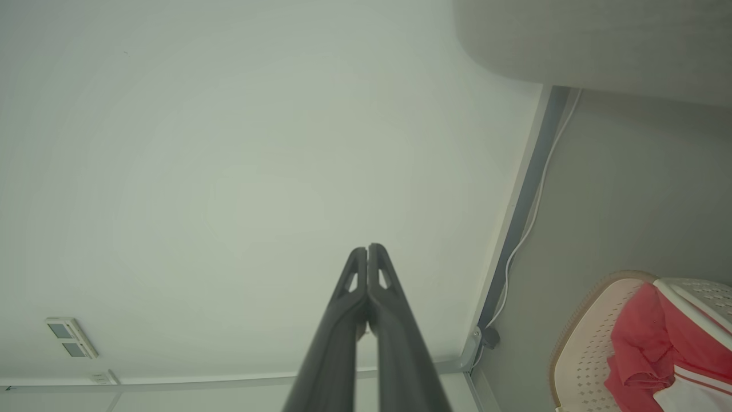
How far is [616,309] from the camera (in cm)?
40.6

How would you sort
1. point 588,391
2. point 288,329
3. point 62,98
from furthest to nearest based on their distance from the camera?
point 288,329 → point 62,98 → point 588,391

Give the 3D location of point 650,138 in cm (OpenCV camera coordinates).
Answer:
(47.9, -14.5, 44.6)

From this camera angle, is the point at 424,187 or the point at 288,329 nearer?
the point at 424,187

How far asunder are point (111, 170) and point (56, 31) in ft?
0.860

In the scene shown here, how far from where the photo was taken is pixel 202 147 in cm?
59.6

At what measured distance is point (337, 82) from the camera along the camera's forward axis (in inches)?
22.24

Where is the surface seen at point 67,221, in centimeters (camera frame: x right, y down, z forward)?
(-69.8, -1.1, 64.0)

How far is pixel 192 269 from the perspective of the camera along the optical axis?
742mm

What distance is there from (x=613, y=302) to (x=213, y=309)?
916 mm

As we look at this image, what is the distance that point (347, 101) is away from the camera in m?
0.584

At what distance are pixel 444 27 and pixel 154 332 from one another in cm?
109.9

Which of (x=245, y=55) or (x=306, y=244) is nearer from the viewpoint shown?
(x=245, y=55)

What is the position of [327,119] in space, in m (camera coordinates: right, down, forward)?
(-0.075, -0.227, 0.597)

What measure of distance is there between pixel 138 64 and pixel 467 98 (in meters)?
0.651

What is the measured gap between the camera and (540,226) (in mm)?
717

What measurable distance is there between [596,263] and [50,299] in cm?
136.0

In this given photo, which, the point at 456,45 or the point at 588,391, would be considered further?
the point at 456,45

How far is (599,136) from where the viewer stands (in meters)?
0.543

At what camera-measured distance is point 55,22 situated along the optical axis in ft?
1.501

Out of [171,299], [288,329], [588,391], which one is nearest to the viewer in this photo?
[588,391]

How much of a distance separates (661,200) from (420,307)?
0.642 m

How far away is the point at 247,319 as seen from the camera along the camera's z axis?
0.851m
